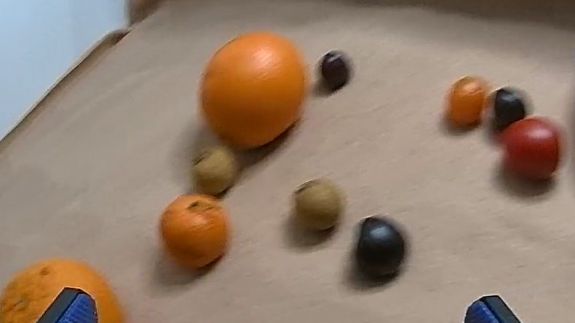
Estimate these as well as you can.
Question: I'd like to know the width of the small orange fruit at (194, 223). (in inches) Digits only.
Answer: 1.3

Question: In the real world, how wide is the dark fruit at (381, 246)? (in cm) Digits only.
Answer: 2.2

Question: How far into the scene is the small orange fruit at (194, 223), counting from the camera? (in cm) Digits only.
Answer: 21.1

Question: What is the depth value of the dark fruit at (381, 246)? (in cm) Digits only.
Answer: 18.6

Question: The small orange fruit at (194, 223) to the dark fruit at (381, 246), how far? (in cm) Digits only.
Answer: 8.7

